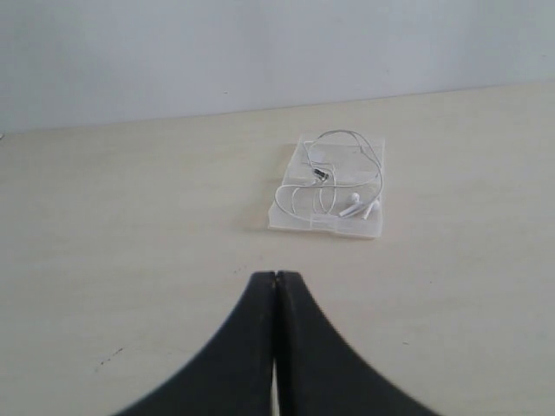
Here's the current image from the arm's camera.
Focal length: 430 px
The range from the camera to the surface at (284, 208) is 45.4 cm.
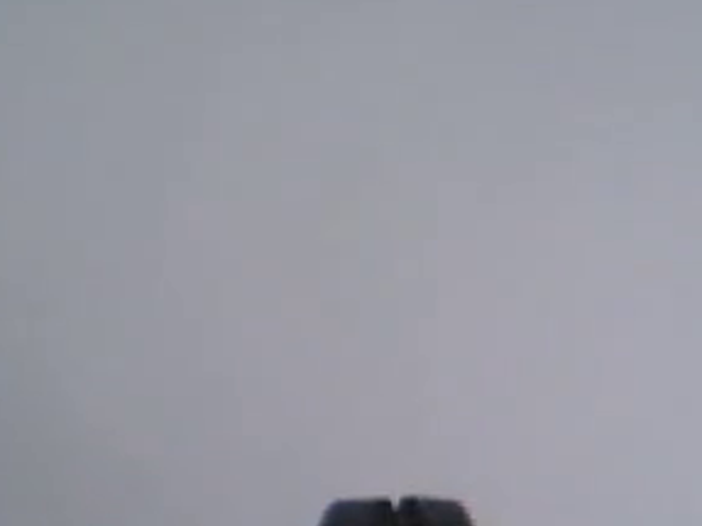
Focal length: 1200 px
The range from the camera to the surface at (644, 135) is 37.0 cm.
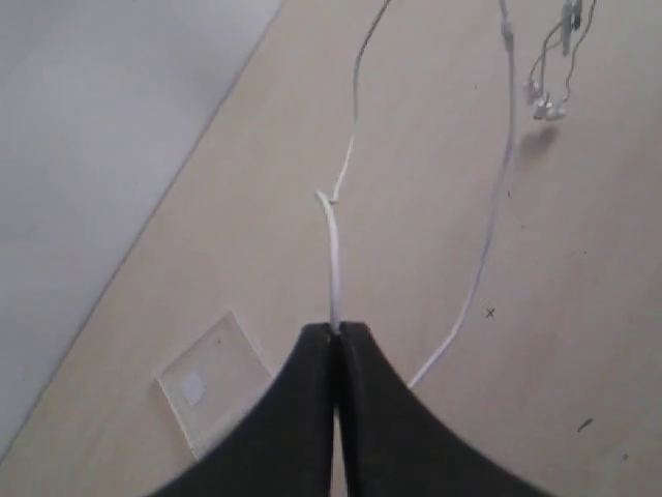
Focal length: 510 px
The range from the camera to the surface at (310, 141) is 55.8 cm.
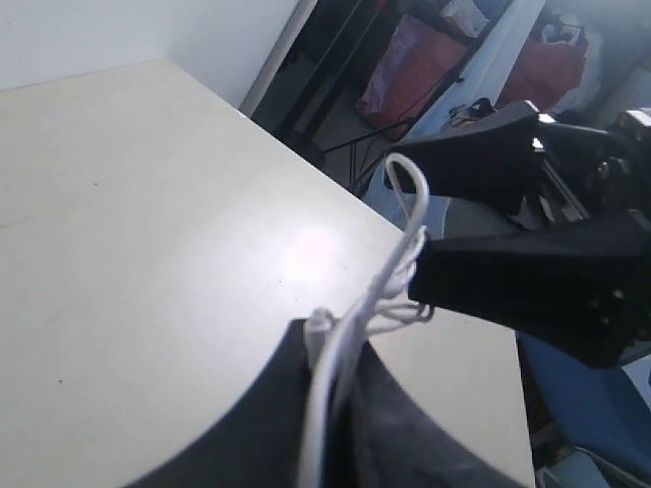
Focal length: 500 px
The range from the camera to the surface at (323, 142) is 304.1 cm.
